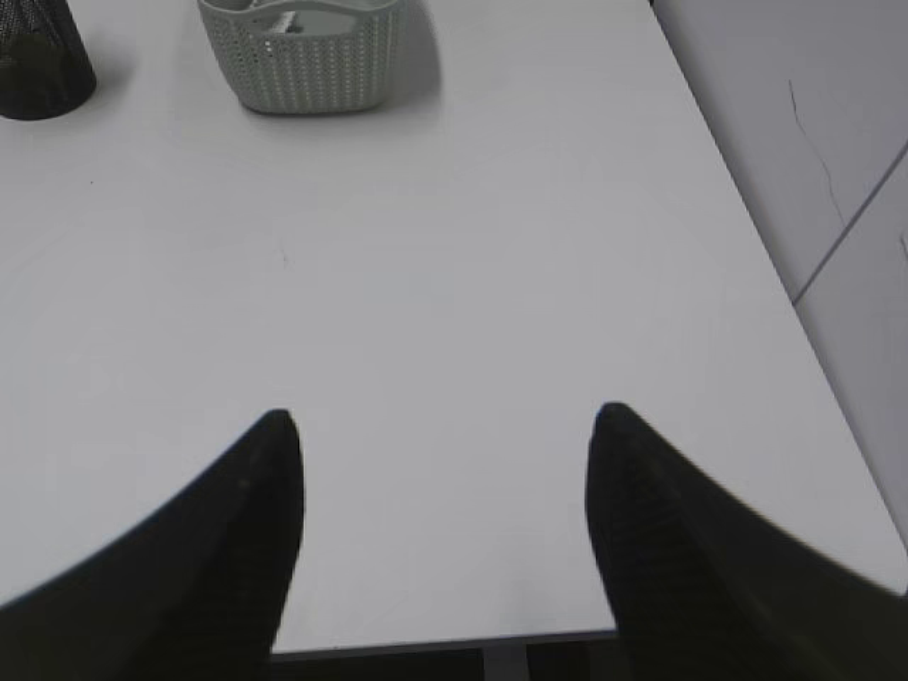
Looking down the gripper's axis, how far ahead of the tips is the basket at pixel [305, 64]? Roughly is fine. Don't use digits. forty-two centimetres
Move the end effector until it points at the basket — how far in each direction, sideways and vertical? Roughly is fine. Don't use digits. left: nine centimetres / up: three centimetres
